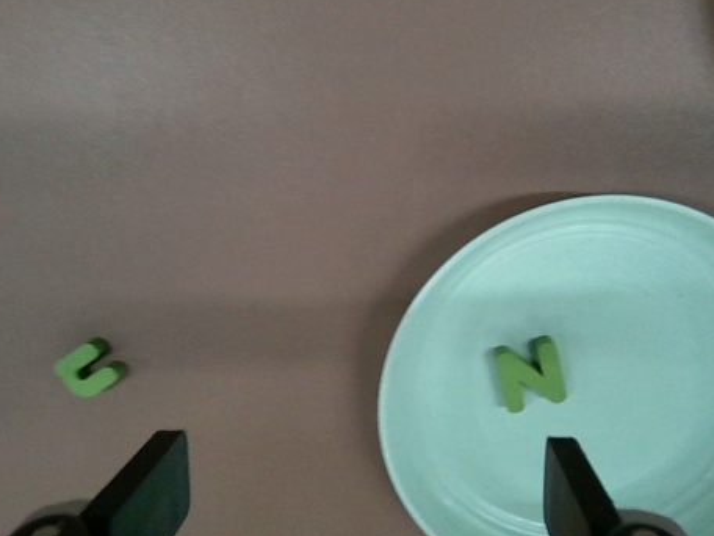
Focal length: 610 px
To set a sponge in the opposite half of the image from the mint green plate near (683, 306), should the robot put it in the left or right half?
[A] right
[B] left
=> [B]
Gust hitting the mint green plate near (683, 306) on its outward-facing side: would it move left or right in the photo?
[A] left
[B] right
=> [A]
